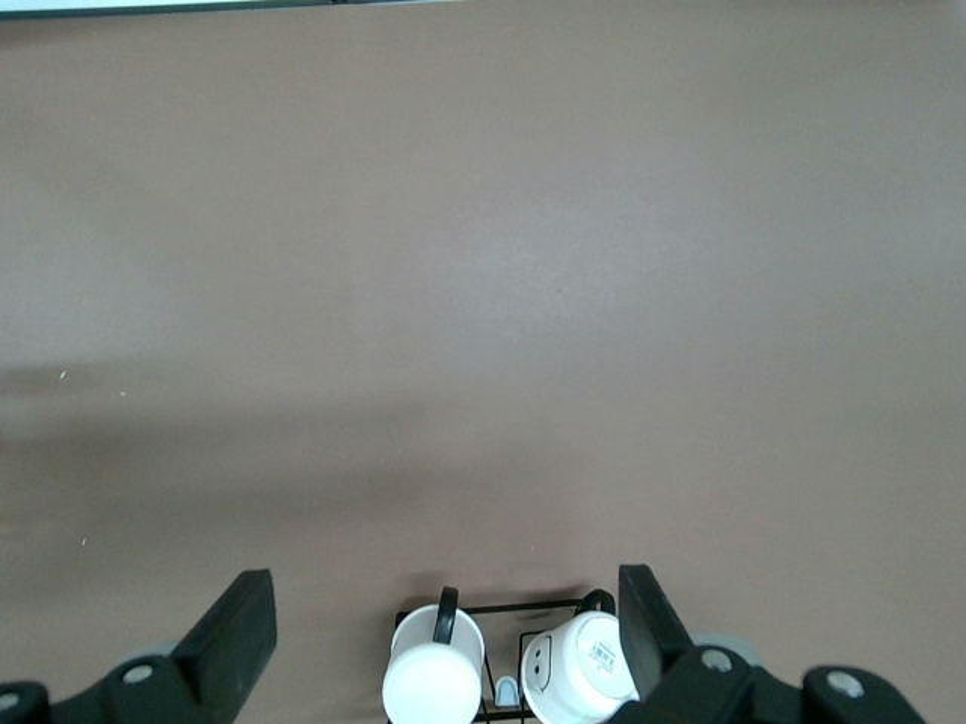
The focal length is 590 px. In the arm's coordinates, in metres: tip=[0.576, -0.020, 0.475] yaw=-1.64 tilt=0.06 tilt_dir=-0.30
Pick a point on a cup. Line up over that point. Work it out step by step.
Cup: pixel (430, 685)
Spot straight below the gripper: (466, 396)
Gap right in the image: about -0.033 m
Gap up in the image: about -0.238 m
Image right, in the arm's axes = (cos(yaw), sin(yaw)) = (cos(-1.64), sin(-1.64)) = (-0.069, -0.998)
Image up, in the arm's axes = (-sin(yaw), cos(yaw)) = (0.998, -0.069)
Move = gap right * image right + gap up * image up = -0.033 * (-0.069, -0.998) + (-0.238) * (0.998, -0.069) = (-0.235, 0.049) m
New position = tip + move = (0.576, -0.020) + (-0.235, 0.049) = (0.341, 0.029) m
Distance to move = sqrt((-0.235)^2 + 0.049^2) = 0.240 m
Lined up before the move (within 0.02 m)? 0.240 >= 0.02, so no
